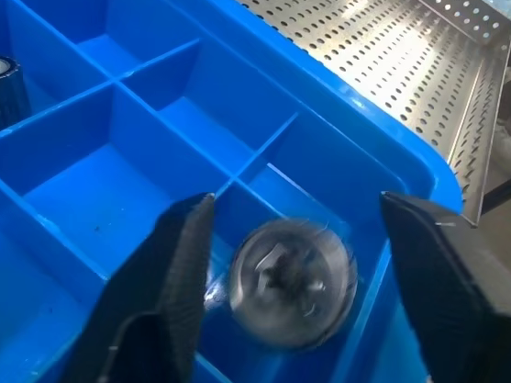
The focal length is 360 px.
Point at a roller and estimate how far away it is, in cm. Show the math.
Location: (287, 280)
Edges: (262, 342), (320, 225)
Span in pixels = sqrt((320 - 262)^2 + (342 - 225)^2) = 131 px
Physical span ≈ 3.8 cm
Distance = focal length * physical span / span in pixels = 360 * 3.8 / 131 = 10.4 cm
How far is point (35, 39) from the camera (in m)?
0.144
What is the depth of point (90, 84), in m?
0.142
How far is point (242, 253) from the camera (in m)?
0.109
